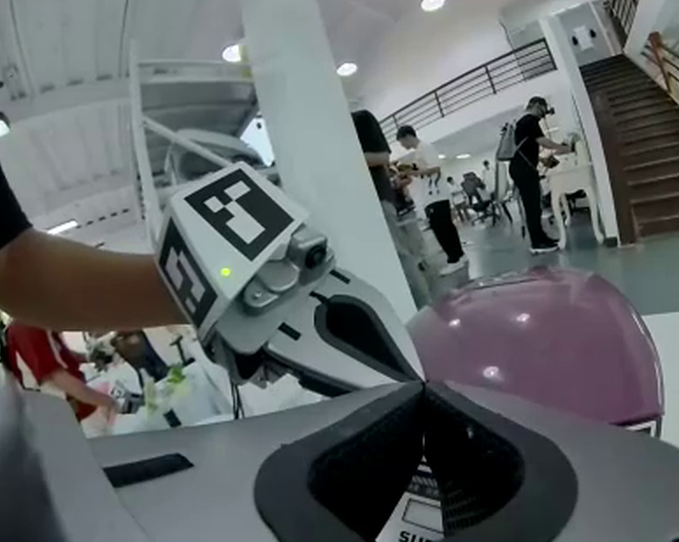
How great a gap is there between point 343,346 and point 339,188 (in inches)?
32.20

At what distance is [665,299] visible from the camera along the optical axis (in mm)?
720

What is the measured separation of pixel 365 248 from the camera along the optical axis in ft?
3.15

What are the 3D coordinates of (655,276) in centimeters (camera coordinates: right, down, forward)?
(190.6, 7.5, 89.1)

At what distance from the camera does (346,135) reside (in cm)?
92.4

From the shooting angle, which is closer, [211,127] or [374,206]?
[374,206]

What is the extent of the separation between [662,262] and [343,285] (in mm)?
2219

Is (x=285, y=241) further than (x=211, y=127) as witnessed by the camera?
No

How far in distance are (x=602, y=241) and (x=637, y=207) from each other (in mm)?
513

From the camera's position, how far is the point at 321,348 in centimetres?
16.3

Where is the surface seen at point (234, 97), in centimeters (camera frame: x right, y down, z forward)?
(-52.3, -76.4, 110.5)

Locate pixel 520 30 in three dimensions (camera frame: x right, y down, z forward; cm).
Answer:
(371.3, -567.7, 375.2)

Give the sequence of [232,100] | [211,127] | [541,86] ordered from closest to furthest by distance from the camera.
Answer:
[232,100] < [211,127] < [541,86]

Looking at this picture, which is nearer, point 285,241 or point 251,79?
point 285,241

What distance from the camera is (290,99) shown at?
83.7 cm

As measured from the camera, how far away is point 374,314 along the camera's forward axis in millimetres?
188

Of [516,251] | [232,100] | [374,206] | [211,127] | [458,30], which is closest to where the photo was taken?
[374,206]

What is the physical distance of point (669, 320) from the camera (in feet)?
0.84

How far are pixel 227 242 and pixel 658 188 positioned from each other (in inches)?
125.28

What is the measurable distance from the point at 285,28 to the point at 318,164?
0.55 m

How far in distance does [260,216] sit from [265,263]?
29 mm

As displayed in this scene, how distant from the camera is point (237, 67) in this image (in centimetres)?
96.2

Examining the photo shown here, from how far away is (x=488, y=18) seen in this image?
4.03m
